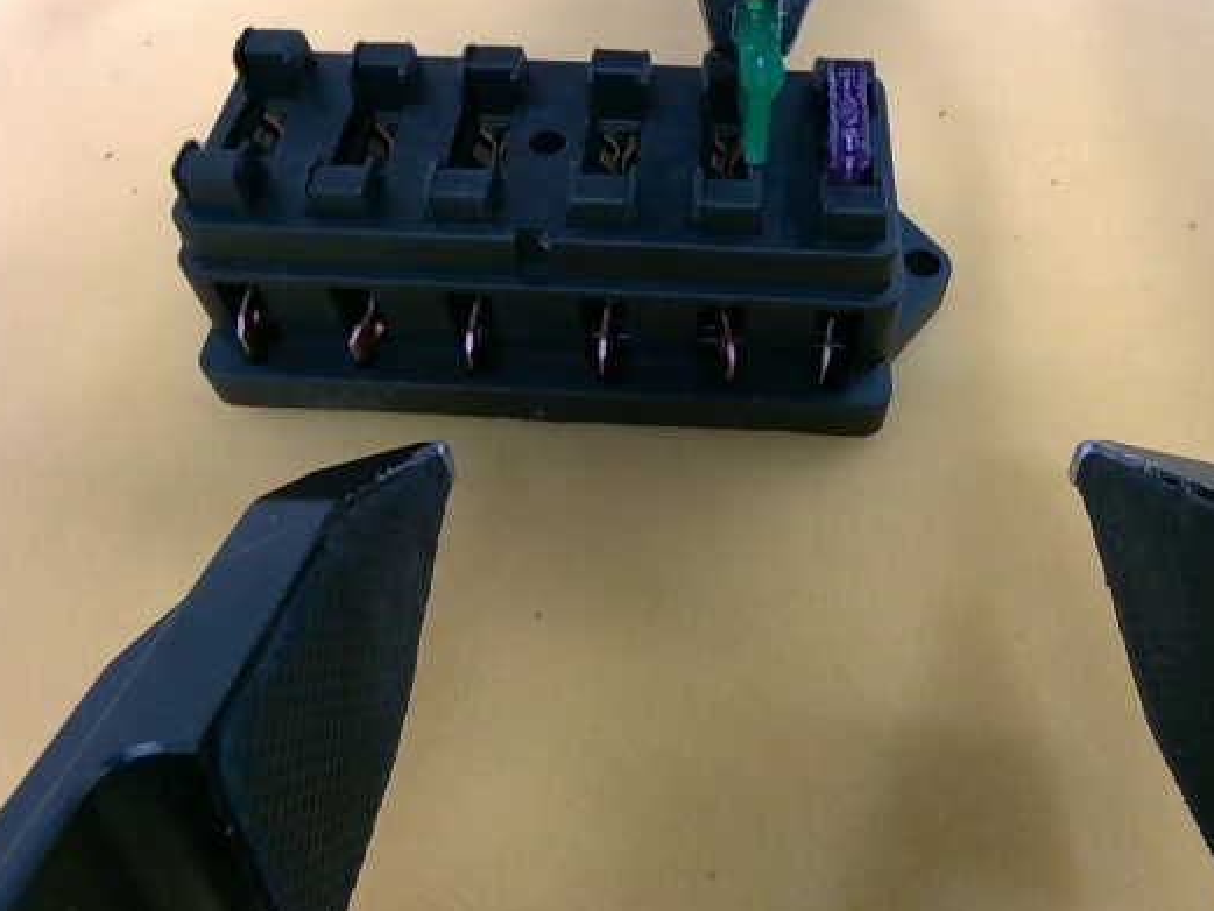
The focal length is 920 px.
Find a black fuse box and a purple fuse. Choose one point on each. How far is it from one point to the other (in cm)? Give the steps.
Black fuse box: pixel (488, 229), depth ≈ 11.1 cm
Purple fuse: pixel (851, 157), depth ≈ 10.9 cm
Difference across the image ≈ 4.4 cm
Depth difference = 11.1 − 10.9 = 0.2 cm
Distance = √(difference across the image² + depth difference²) = √(4.4² + 0.2²) = 4.4 cm
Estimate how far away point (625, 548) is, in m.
0.117
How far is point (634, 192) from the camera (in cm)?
11.0
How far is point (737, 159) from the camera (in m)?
0.118
